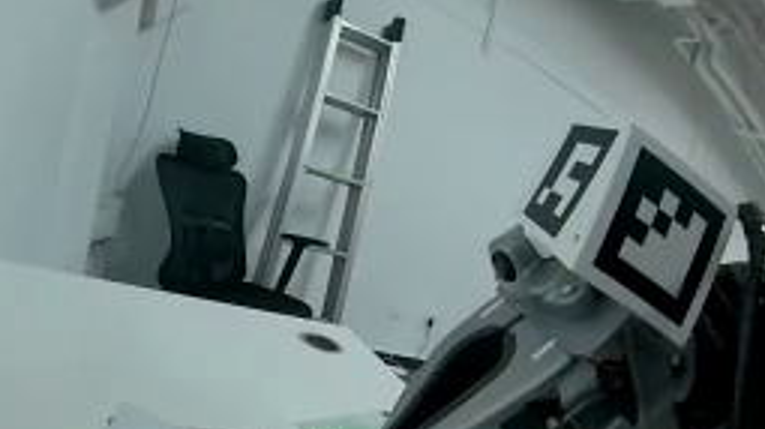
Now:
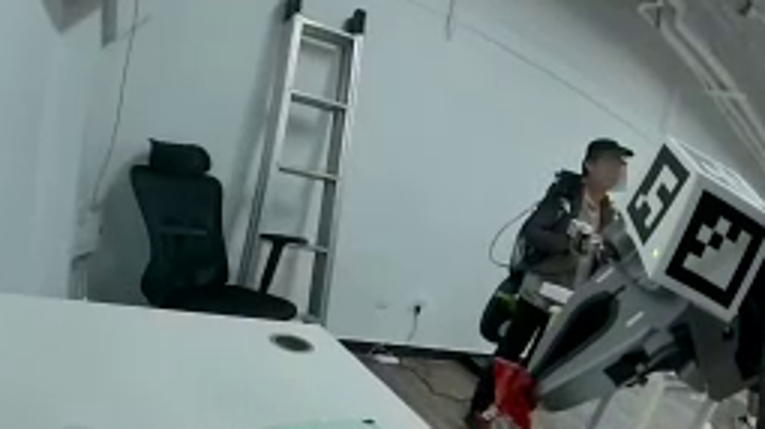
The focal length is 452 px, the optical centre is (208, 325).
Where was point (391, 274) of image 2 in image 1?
[406, 285]
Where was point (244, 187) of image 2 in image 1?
[268, 185]
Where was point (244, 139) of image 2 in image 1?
[272, 137]
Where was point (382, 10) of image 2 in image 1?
[421, 20]
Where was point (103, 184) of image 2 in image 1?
[127, 170]
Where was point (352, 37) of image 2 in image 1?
[389, 44]
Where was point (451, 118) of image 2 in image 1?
[480, 134]
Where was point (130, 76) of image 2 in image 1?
[164, 64]
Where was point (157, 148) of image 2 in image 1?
[185, 138]
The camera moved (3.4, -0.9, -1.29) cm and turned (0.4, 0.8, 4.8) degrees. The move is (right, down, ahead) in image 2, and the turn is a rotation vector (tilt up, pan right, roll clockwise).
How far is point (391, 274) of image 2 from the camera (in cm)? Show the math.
Same point in image 1: (406, 285)
Lens distortion: too large to triangulate
Depth ≈ 264.5 cm
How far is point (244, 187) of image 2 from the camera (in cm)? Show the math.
Same point in image 1: (268, 185)
Lens distortion: small
Corrected for the turn = (268, 185) rotated by (-0.4, -0.8, -4.8) degrees = (250, 184)
Shift in x = 250 − 244 = 6 px, too small to triangulate
Depth ≈ 229.8 cm
